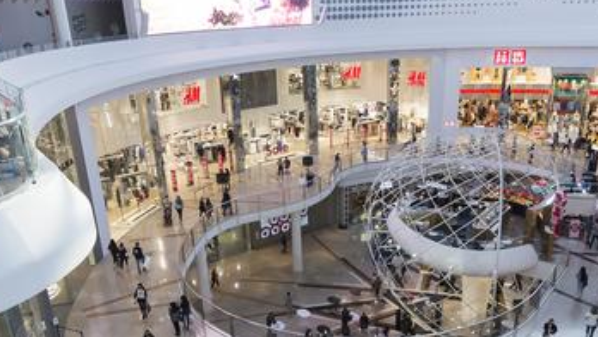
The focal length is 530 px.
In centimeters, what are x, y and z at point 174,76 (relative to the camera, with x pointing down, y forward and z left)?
(-342, 1990, 460)

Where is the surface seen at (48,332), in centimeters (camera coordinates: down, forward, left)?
(382, 1259, 581)

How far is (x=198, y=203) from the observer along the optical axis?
21.5 m

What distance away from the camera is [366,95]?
30.0 metres

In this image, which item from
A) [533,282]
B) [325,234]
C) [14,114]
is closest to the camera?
[14,114]

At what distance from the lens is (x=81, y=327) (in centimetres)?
1411

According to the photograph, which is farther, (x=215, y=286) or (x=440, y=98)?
(x=440, y=98)

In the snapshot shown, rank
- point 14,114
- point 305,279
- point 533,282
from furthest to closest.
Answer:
point 305,279 → point 533,282 → point 14,114

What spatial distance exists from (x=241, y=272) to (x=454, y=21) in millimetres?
16356

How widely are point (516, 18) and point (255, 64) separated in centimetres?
1346

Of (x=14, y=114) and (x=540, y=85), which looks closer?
(x=14, y=114)

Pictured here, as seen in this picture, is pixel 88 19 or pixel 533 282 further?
pixel 88 19

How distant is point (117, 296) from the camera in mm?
15481

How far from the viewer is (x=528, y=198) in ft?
73.1

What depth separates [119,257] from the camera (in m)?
17.0

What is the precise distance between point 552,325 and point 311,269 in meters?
11.0

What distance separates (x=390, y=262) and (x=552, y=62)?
1357 cm

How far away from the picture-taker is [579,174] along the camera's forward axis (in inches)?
900

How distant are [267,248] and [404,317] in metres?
9.42

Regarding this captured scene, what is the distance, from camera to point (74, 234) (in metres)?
6.42

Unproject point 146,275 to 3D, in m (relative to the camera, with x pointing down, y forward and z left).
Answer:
(3.30, 16.53, 4.66)

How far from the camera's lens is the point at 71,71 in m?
16.3

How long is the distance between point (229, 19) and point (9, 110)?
1770 cm
